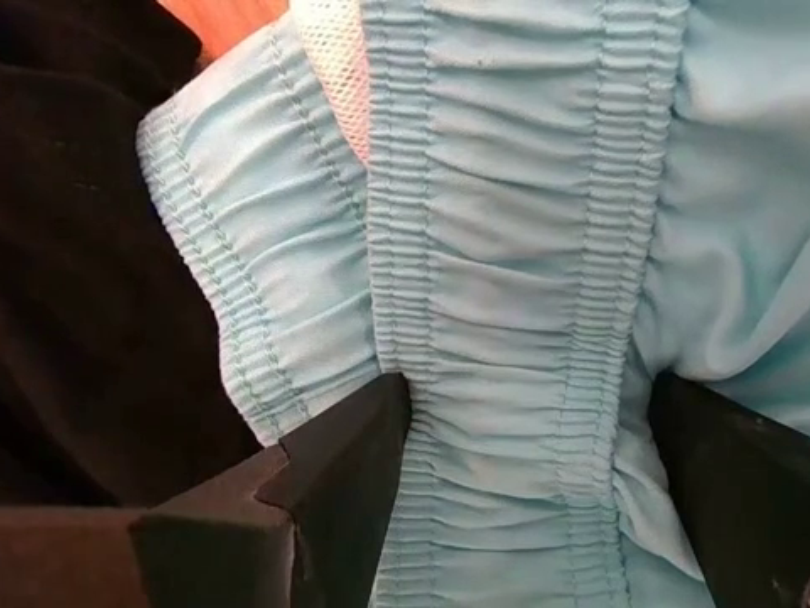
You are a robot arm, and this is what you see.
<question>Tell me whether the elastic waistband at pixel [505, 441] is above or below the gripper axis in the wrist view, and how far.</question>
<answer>Down 0.2 centimetres.</answer>
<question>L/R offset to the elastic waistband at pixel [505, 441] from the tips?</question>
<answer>Left 0.5 centimetres.</answer>
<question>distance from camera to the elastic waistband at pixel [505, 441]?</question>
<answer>Approx. 9.9 centimetres.</answer>
